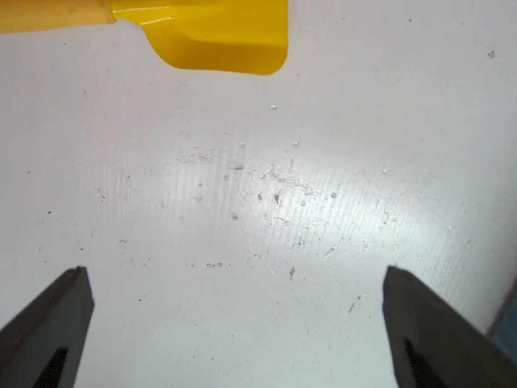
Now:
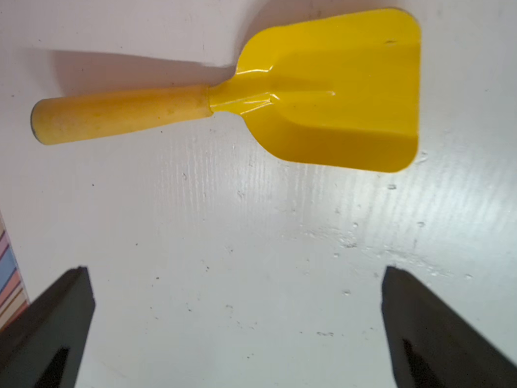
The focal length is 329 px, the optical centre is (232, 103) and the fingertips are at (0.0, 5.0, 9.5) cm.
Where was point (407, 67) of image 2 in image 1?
out of view
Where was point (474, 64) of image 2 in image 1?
out of view
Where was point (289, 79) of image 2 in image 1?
out of view
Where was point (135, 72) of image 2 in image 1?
out of view
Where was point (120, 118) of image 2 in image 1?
[18, 11]
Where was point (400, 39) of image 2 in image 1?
out of view
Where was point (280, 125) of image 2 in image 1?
[177, 39]
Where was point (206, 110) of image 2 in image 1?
[108, 14]
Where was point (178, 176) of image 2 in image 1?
[78, 94]
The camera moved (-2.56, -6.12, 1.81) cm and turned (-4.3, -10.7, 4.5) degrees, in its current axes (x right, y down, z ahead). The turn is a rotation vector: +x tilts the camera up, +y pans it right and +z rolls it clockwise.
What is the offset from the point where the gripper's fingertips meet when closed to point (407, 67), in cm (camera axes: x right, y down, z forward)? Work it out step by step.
Same point in image 1: out of view, so can't triangulate
Depth ≈ 14.3 cm
Right of the camera = (x − centre x) × depth ÷ focal length = (407 − 232) × 14.3 ÷ 329 = 7.6 cm
Down from the camera = (y − centre y) × depth ÷ focal length = (67 − 103) × 14.3 ÷ 329 = -1.6 cm
Offset = (right, down, depth) − fingertips = (7.6, -1.6, 14.3) − (0.0, 5.0, 9.5) = (7.6, -6.6, 4.8) cm
Is that point where the fingertips would close? no
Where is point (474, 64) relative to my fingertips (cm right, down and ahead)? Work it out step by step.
Same point in image 1: out of view, so can't triangulate
Depth ≈ 15.5 cm
Right of the camera = (x − centre x) × depth ÷ focal length = (474 − 232) × 15.5 ÷ 329 = 11.4 cm
Down from the camera = (y − centre y) × depth ÷ focal length = (64 − 103) × 15.5 ÷ 329 = -1.8 cm
Offset = (right, down, depth) − fingertips = (11.4, -1.8, 15.5) − (0.0, 5.0, 9.5) = (11.4, -6.8, 6.0) cm
Is that point where the fingertips would close? no
